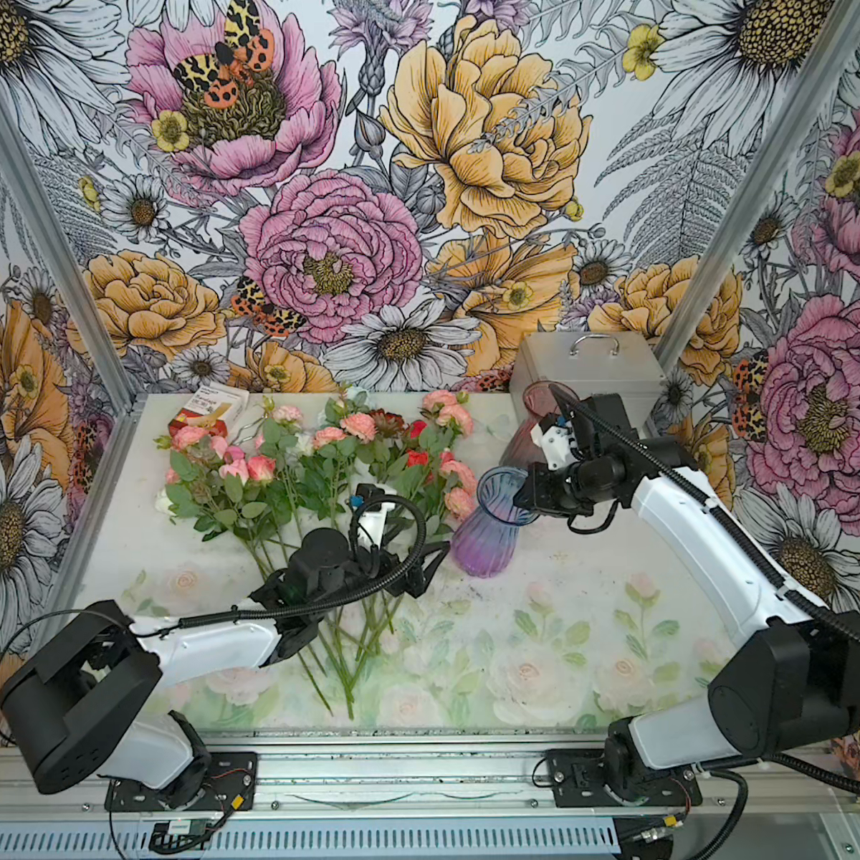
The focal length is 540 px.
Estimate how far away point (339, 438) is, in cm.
107.5
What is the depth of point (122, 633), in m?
0.483
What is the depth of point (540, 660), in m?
0.863
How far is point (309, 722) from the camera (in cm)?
80.7
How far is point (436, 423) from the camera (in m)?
1.144
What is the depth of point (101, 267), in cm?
102.7
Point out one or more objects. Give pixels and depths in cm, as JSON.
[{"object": "red white small box", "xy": [215, 406], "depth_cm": 116.7}]
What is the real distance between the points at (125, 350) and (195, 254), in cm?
30.4
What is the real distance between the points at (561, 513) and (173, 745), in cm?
55.8
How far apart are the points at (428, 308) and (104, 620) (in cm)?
85.4
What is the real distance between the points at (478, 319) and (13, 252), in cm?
84.3
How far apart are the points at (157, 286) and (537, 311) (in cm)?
75.8
